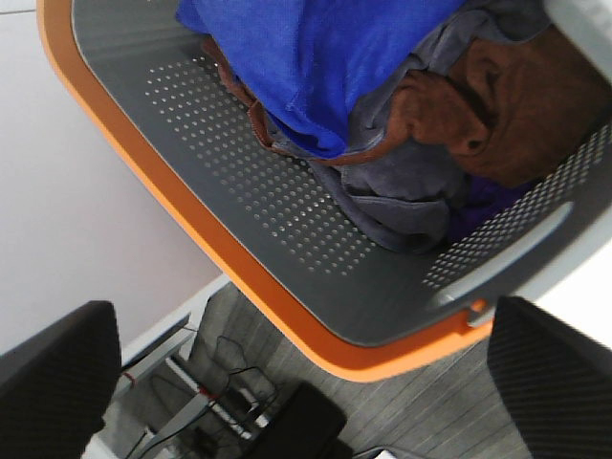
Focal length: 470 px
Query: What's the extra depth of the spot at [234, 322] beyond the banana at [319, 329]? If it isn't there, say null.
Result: null
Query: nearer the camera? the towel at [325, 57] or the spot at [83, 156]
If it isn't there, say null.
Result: The towel at [325, 57].
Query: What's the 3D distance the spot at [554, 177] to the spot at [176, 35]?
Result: 0.351 m.
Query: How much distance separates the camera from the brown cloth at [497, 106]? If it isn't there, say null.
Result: 0.324 m.
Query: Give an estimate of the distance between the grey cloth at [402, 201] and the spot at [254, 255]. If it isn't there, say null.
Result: 0.124 m.
